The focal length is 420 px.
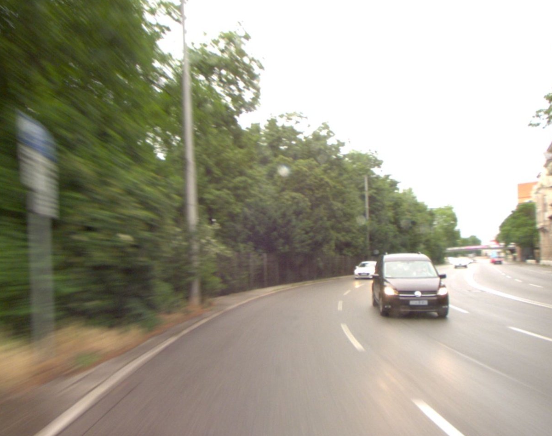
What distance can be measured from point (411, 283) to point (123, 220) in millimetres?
8730

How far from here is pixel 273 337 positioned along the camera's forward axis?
9.28 m

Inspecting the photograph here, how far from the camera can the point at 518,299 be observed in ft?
56.9

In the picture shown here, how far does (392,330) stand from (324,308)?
4866 mm

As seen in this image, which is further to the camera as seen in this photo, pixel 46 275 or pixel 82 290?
pixel 82 290

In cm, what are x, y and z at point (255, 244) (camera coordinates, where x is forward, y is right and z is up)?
(2470, -133, -164)

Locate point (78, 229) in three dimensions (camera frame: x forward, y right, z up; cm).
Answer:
(691, -339, -19)

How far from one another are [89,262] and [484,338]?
27.4 feet

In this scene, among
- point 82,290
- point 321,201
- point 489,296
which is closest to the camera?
point 82,290

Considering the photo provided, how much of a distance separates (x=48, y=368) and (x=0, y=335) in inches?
39.5

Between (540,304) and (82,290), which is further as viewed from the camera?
(540,304)

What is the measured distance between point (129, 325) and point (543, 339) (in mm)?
8593

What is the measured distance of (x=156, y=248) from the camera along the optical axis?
25.9 feet

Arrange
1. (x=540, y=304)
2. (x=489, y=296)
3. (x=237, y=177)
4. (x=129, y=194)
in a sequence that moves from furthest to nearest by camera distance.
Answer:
(x=237, y=177) → (x=489, y=296) → (x=540, y=304) → (x=129, y=194)

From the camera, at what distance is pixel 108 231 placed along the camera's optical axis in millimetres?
7089

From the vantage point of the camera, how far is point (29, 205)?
22.6 ft

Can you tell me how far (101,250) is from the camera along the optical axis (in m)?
6.77

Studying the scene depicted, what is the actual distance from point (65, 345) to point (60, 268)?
4.83 feet

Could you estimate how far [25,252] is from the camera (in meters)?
7.06

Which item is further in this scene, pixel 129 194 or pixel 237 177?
pixel 237 177

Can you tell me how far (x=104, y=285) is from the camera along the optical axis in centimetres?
709

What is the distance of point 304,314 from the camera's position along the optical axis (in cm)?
1339

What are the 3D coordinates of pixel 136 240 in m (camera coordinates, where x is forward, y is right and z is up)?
(7.23, -2.50, -0.40)
